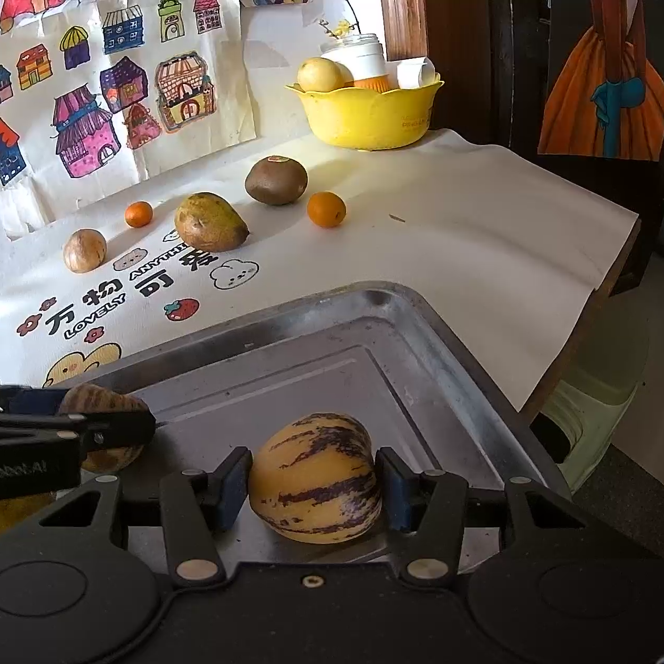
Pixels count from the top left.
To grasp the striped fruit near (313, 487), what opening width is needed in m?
0.041 m.
